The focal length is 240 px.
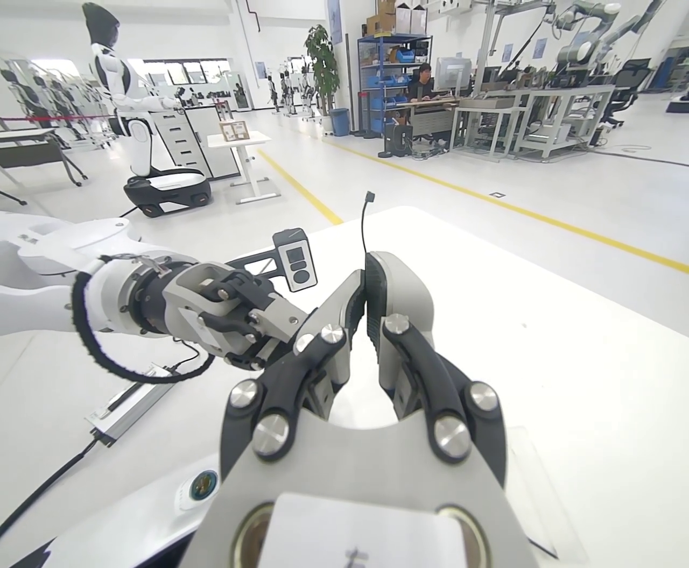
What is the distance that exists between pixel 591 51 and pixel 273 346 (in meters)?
4.541

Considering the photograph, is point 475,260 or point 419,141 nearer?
point 475,260

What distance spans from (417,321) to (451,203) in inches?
101.89

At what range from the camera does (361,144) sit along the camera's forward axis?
4.636m

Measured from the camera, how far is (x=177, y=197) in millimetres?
2462

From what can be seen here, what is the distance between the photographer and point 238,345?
0.589 ft

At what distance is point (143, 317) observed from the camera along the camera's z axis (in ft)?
0.648

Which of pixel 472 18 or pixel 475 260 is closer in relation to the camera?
pixel 475 260

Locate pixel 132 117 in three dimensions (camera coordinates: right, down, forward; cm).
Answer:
(-203.5, -129.7, 209.9)

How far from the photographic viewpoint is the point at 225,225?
228.6 centimetres

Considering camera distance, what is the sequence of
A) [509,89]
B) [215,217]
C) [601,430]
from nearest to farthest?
[601,430] < [215,217] < [509,89]

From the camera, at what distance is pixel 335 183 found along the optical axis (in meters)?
3.072

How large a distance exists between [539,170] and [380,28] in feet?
11.269

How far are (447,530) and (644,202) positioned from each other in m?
3.317

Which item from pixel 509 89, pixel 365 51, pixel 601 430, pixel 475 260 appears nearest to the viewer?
pixel 601 430

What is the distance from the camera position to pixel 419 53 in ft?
13.853

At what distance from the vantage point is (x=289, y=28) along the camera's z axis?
547.9cm

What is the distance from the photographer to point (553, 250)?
1.730 m

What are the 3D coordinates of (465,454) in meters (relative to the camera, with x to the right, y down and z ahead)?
(0.023, 0.043, 0.055)

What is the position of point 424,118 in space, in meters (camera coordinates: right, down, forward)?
(0.959, -2.395, 3.875)

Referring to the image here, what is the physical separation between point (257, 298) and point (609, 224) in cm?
271.2

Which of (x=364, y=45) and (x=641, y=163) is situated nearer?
(x=641, y=163)

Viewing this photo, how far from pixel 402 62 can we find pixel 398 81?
0.306 metres
